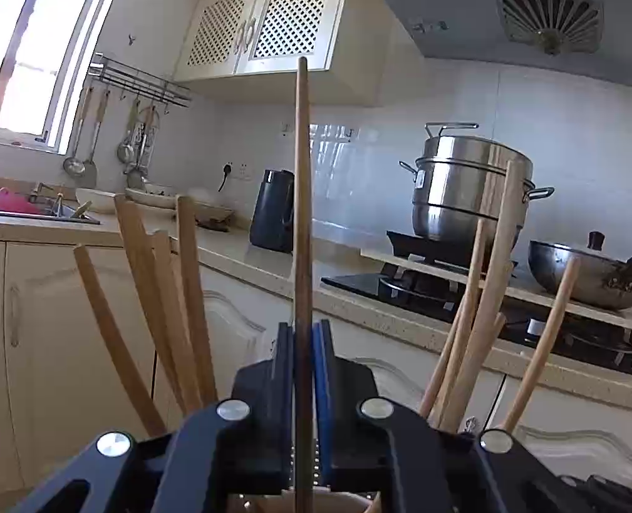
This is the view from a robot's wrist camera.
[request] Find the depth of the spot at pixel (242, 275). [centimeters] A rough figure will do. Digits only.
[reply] 80
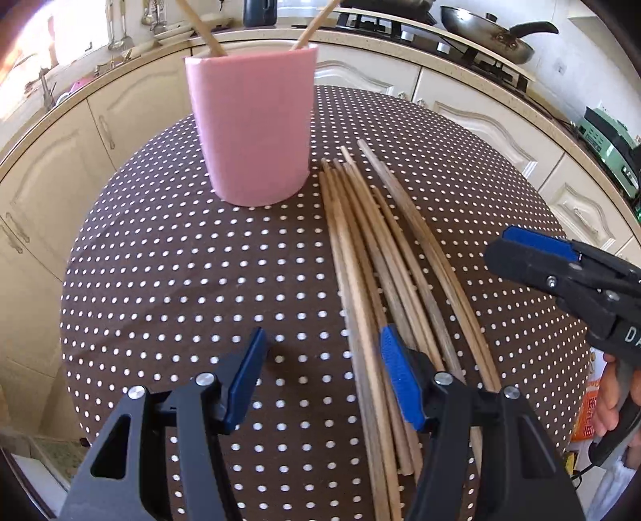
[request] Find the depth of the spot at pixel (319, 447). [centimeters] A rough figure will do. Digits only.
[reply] 10
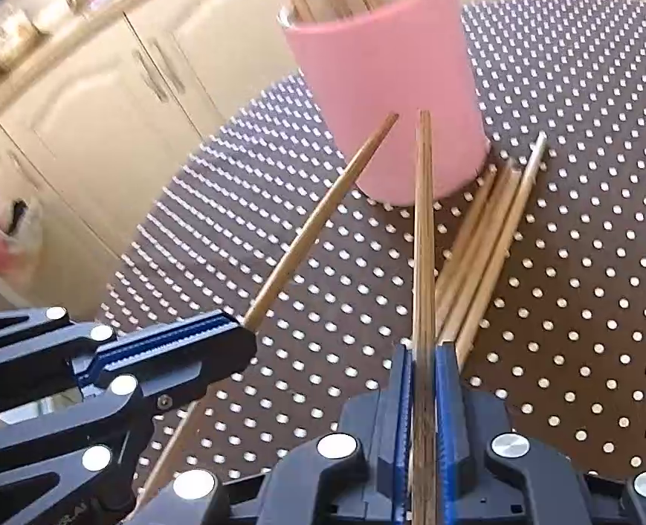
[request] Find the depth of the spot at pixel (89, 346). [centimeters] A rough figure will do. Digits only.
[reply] 15
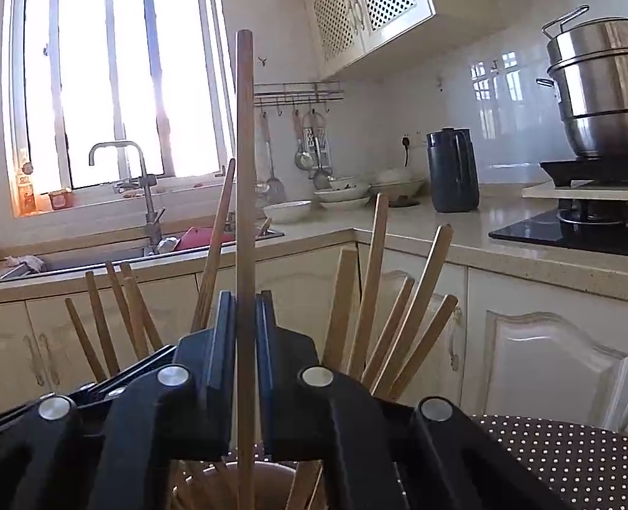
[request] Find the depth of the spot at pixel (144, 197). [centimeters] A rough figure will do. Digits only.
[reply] 129
